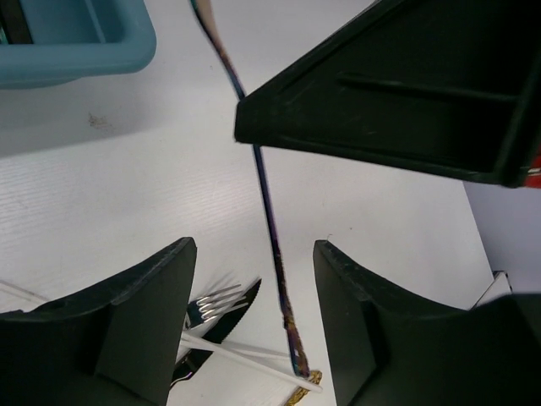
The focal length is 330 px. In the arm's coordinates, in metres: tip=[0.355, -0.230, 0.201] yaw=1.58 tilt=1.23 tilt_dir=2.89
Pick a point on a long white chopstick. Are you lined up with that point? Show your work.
Long white chopstick: at (207, 346)
Spot straight below the gripper: (143, 269)
Error right in the image ≈ 0.063 m
Error up in the image ≈ -0.068 m
Image right, in the arm's axes = (cos(yaw), sin(yaw)) = (cos(1.58), sin(1.58)) = (-0.009, 1.000)
Image up, in the arm's axes = (-sin(yaw), cos(yaw)) = (-1.000, -0.009)
Move = error right · image right + error up · image up = 0.063 · (-0.009, 1.000) + (-0.068) · (-1.000, -0.009) = (0.067, 0.064) m
Goal = tip + move = (0.355, -0.230) + (0.067, 0.064) = (0.422, -0.166) m
Length of the move = √(0.067² + 0.064²) = 0.093 m
Lined up (within 0.02 m)? 0.093 ≥ 0.02, so no
